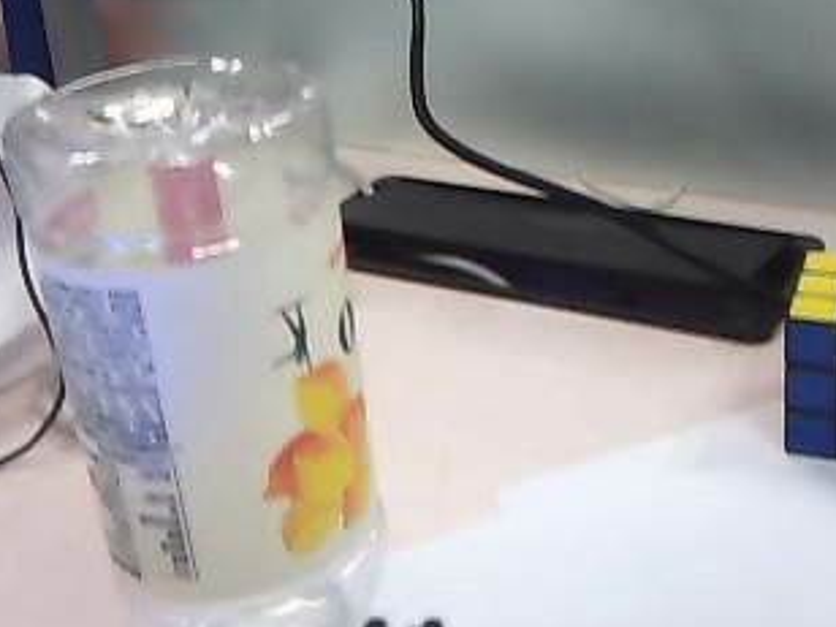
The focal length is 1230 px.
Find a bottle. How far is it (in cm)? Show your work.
Position in the image: (169, 180)
Endpoints: (88, 454), (358, 382)
Size in pixels = √((358 - 88)² + (454 - 382)²) = 279 px
Actual size ≈ 5.8 cm
Distance = focal length × actual size / size in pixels = 1230 × 5.8 / 279 = 25.6 cm
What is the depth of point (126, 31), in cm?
83.6
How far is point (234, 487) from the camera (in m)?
0.26
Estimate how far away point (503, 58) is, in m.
0.71
